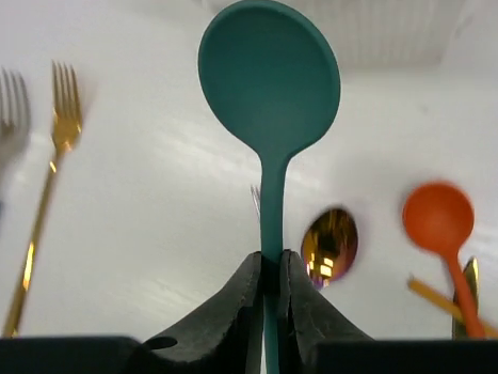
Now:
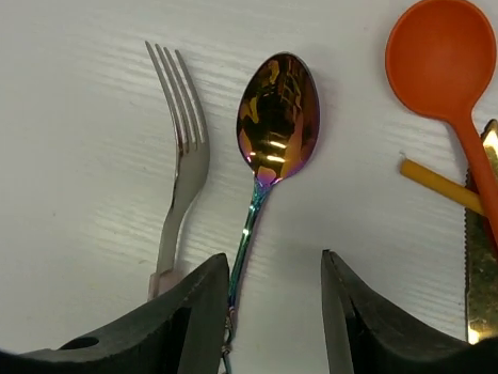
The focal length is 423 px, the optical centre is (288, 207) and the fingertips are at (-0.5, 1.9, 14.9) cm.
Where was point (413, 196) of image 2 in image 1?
[417, 303]
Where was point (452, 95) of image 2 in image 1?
[445, 242]
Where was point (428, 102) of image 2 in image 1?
[429, 243]
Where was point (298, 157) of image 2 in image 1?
[341, 271]
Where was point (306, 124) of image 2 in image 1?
[348, 253]
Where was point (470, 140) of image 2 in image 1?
[456, 271]
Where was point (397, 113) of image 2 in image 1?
[408, 247]
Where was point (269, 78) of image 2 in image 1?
[327, 223]
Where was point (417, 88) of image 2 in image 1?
[422, 234]
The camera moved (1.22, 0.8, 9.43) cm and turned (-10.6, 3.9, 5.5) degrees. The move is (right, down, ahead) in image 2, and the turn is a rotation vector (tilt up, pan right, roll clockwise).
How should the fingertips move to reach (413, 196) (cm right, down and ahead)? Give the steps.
Match in image 1: (417, 303)
Lens distortion: small
Without the rotation = (417, 303) rotated by (10.6, -3.9, -5.5) degrees = (388, 211)
Disparity in x = 388 - 413 = -25 px
Pixels from centre = 388 - 288 = 100 px
Depth = (focal length × move right - pixels from centre × move ahead) / disparity = (423 × 1.22 - 100 × 9.43) / (-25) = (516.06 - 943) / (-25) = -426.94 / (-25) = 17.1 cm
Right of the camera = (x - centre x) × depth / focal length = (413 - 288) × 17.1 / 423 = 5.1 cm
Down from the camera = (y - centre y) × depth / focal length = (196 - 207) × 17.1 / 423 = -0.4 cm
Offset = (right, down, depth) - fingertips = (5.1, -0.4, 17.1) - (-0.5, 1.9, 14.9) = (5.6, -2.3, 2.2) cm
Would closing now pinch that exact spot? no
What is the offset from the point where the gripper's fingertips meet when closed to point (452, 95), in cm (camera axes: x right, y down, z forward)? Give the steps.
Match in image 1: (445, 242)
Lens distortion: small
Without the rotation = (445, 242) rotated by (10.6, -3.9, -5.5) degrees = (413, 150)
Disparity in y = 150 - 95 = 55 px
Pixels from centre = 150 - 207 = -57 px
Depth = (focal length × move down - pixels from centre × move ahead) / disparity = (423 × 0.8 - (-57) × 9.43) / 55 = (338.4 - (-537.51)) / 55 = 875.91 / 55 = 15.9 cm
Right of the camera = (x - centre x) × depth / focal length = (452 - 288) × 15.9 / 423 = 6.2 cm
Down from the camera = (y - centre y) × depth / focal length = (95 - 207) × 15.9 / 423 = -4.2 cm
Offset = (right, down, depth) - fingertips = (6.2, -4.2, 15.9) - (-0.5, 1.9, 14.9) = (6.7, -6.1, 1.0) cm
Would closing now pinch that exact spot? no
